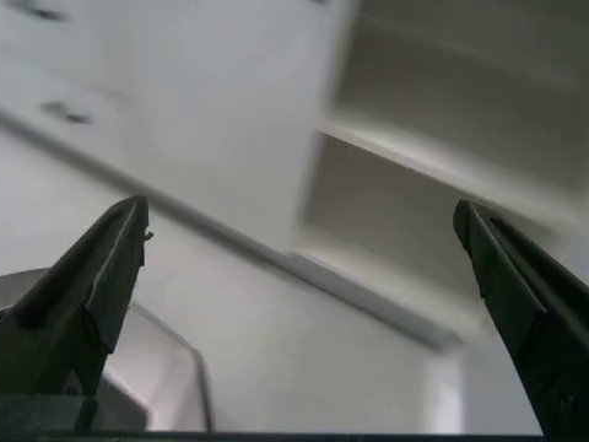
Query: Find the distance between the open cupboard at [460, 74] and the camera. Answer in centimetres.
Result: Roughly 77.9 cm.
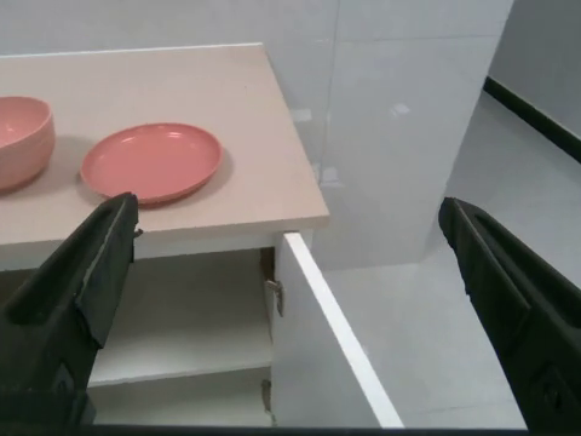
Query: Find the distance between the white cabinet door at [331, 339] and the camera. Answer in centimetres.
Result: Roughly 37.4 cm.
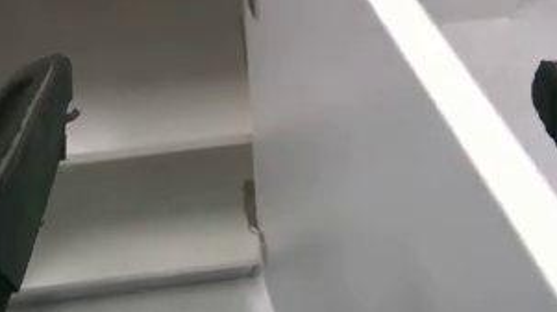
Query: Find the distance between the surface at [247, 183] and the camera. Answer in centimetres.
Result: Roughly 83.2 cm.
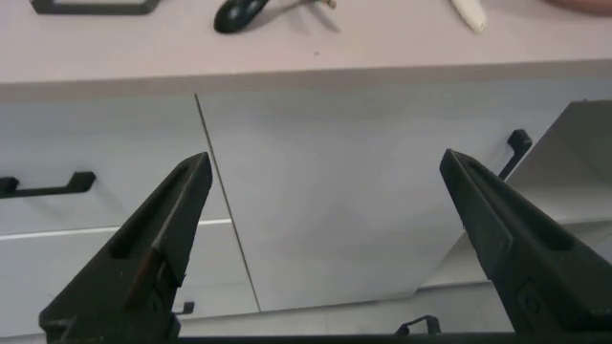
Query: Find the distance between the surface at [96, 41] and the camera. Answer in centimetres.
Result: Roughly 27.1 cm.
